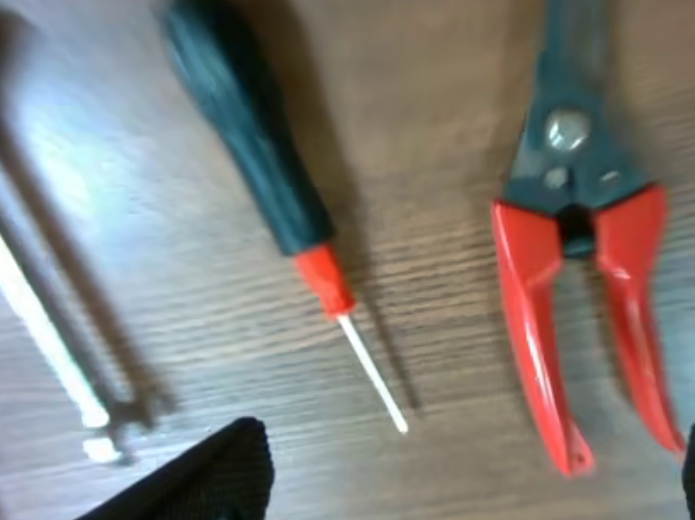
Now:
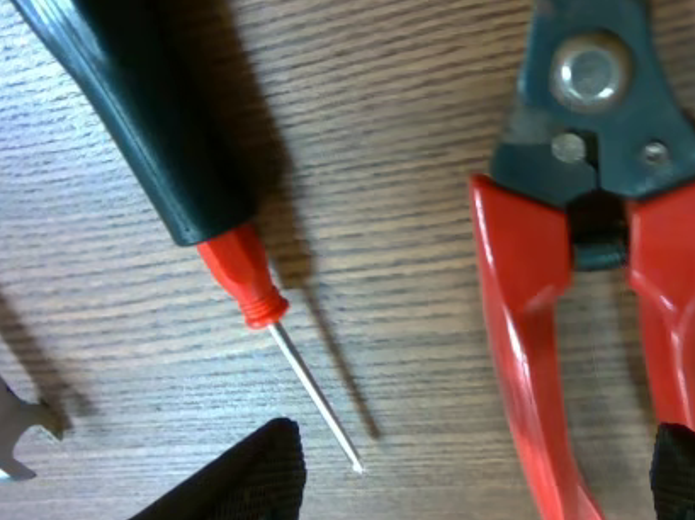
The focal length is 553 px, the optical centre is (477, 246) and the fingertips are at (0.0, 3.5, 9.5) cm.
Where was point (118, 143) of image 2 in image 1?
[246, 182]
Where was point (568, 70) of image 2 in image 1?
[554, 129]
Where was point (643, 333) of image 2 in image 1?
[607, 303]
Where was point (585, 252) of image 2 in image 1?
[569, 244]
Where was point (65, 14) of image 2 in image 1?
[227, 87]
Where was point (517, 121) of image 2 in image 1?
[521, 163]
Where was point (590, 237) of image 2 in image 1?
[572, 234]
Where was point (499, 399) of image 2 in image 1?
[511, 364]
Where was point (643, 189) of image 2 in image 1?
[603, 201]
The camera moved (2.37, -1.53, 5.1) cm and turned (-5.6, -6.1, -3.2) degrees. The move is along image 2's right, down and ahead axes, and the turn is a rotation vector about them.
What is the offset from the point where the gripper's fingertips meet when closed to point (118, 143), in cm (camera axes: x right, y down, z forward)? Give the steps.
In image 1: (246, 182)
Lens distortion: small
With the camera's turn undone = (246, 182) rotated by (5.6, 6.1, 3.2) degrees = (314, 119)
Parallax in x = 314 − 118 = 196 px
Pixels from centre = 314 − 477 = -163 px
Depth = (focal length × move right − pixels from centre × move ahead) / parallax = (553 × 2.37 − (-163) × 5.1) / 196 = (1310.61 − (-831.3)) / 196 = 2141.91 / 196 = 10.9 cm
Right of the camera = (x − centre x) × depth / focal length = (118 − 477) × 10.9 / 553 = -7.1 cm
Down from the camera = (y − centre y) × depth / focal length = (143 − 246) × 10.9 / 553 = -2.0 cm
Offset = (right, down, depth) − fingertips = (-7.1, -2.0, 10.9) − (0.0, 3.5, 9.5) = (-7.1, -5.5, 1.4) cm
If I closed now, would that point be between the fingertips? no
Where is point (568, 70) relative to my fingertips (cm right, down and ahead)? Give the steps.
In image 1: (554, 129)
Lens distortion: small
With the camera's turn undone = (554, 129) rotated by (5.6, 6.1, 3.2) degrees = (626, 74)
Parallax in x = 626 − 568 = 58 px
Pixels from centre = 626 − 477 = 149 px
Depth = (focal length × move right − pixels from centre × move ahead) / parallax = (553 × 2.37 − 149 × 5.1) / 58 = (1310.61 − 759.9) / 58 = 550.71 / 58 = 9.5 cm
Right of the camera = (x − centre x) × depth / focal length = (568 − 477) × 9.5 / 553 = 1.6 cm
Down from the camera = (y − centre y) × depth / focal length = (70 − 246) × 9.5 / 553 = -3.0 cm
Offset = (right, down, depth) − fingertips = (1.6, -3.0, 9.5) − (0.0, 3.5, 9.5) = (1.6, -6.5, 0.0) cm
If I closed now, would that point be between the fingertips? no
